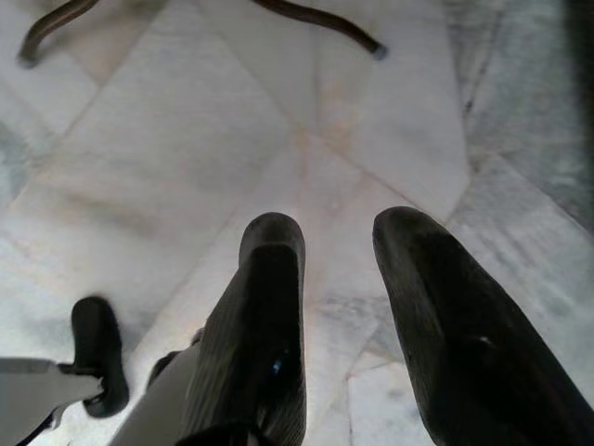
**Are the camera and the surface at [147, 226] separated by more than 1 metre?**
no

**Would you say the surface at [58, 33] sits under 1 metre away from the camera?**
yes

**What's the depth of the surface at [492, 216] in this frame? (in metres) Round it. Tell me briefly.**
Around 0.66 metres.

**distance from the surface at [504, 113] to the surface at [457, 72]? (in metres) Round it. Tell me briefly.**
They're about 0.11 metres apart.

